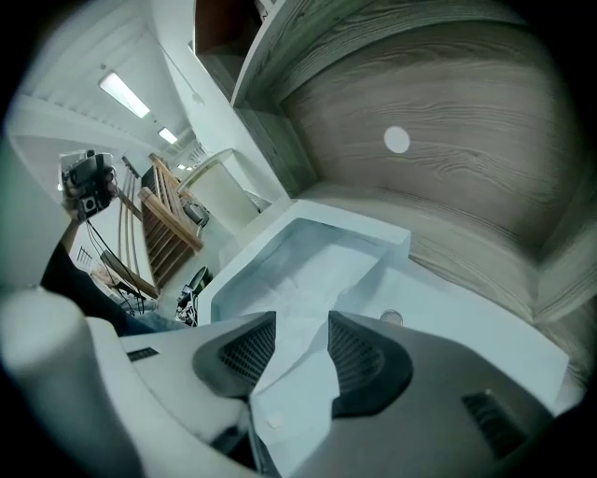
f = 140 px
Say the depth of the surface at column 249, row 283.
About 260 millimetres
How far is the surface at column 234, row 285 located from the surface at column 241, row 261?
About 47 millimetres
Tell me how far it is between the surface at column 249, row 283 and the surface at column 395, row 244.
About 251 millimetres
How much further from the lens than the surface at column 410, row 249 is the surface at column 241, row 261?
About 77 millimetres
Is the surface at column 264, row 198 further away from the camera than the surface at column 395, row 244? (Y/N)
Y
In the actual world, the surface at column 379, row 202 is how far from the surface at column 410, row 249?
About 142 millimetres
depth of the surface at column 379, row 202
About 286 millimetres
